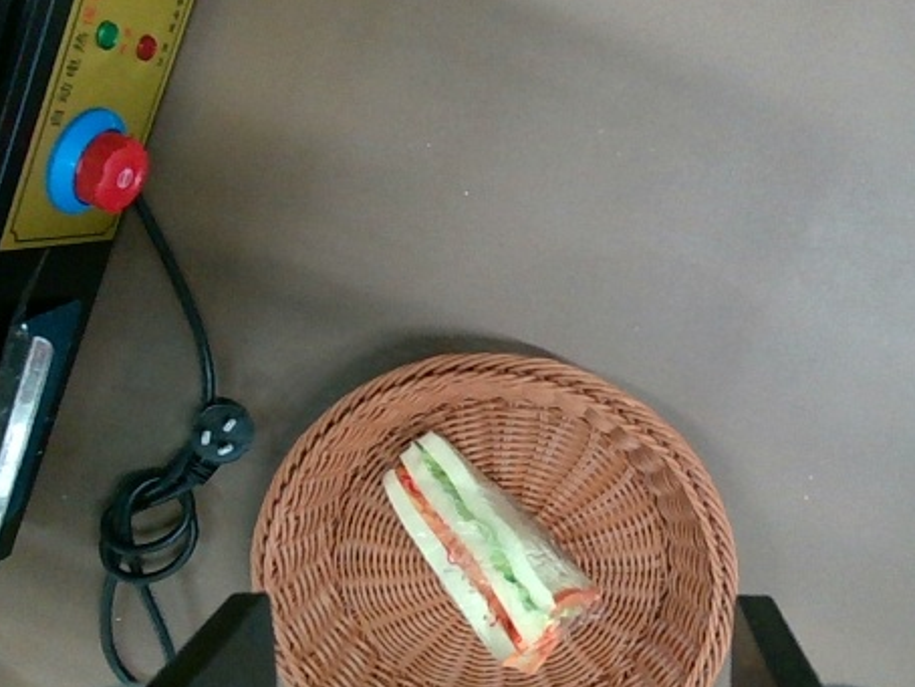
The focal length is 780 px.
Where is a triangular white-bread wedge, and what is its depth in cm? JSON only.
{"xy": [488, 553], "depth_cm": 42.0}
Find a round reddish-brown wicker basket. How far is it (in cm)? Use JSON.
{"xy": [662, 468], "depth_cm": 46.6}
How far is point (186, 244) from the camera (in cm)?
48.5
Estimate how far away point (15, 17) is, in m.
0.33
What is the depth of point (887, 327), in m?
0.49
